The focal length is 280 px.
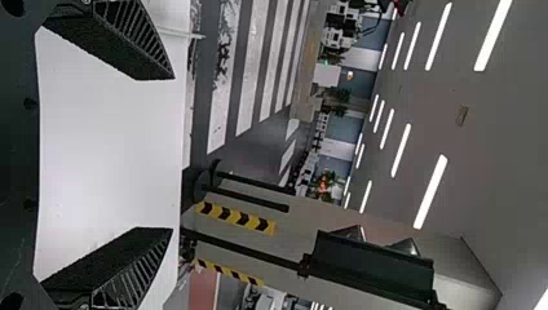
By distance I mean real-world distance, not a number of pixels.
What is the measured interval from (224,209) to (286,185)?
22.492ft

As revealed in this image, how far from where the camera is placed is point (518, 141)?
244.4cm

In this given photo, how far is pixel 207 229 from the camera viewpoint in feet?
9.143

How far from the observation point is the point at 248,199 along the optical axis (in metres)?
2.546

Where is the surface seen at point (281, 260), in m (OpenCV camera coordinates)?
(0.044, 0.669, 1.753)

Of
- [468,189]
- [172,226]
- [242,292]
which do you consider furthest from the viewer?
[242,292]

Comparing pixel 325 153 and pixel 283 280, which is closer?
pixel 283 280

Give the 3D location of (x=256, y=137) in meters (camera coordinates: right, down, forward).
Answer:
(-0.272, -0.250, 4.344)

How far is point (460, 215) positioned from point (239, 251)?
2628 mm

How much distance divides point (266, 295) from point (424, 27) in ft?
25.605

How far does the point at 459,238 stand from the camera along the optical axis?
3.002 m

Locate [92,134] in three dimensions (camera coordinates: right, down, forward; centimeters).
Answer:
(-29.0, -3.0, 44.5)

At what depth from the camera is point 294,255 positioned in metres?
2.613

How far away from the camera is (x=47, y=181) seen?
39.1 centimetres

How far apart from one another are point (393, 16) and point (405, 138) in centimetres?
991.4

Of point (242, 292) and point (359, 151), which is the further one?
point (359, 151)

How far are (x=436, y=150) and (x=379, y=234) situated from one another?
222.3 centimetres

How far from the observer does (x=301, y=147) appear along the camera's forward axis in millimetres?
11547

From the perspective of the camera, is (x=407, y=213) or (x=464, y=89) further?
(x=407, y=213)

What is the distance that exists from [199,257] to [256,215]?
756 millimetres

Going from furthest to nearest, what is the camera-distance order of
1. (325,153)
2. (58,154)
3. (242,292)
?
(325,153) > (242,292) > (58,154)

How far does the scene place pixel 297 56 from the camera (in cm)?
598.8

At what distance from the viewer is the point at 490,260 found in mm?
2434
